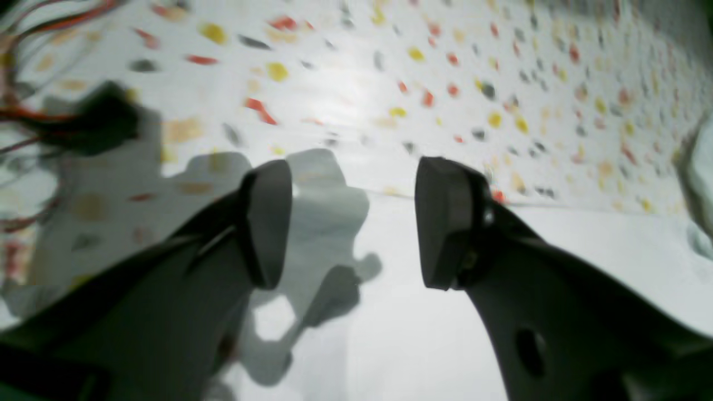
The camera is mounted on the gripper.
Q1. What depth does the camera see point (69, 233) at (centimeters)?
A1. 13.3 centimeters.

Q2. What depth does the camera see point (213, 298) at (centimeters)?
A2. 7.5 centimeters.

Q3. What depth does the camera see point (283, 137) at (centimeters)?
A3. 17.6 centimeters.

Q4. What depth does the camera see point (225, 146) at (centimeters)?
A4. 16.4 centimeters.

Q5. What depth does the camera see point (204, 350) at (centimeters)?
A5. 7.3 centimeters.

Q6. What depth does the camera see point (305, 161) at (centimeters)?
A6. 17.7 centimeters.

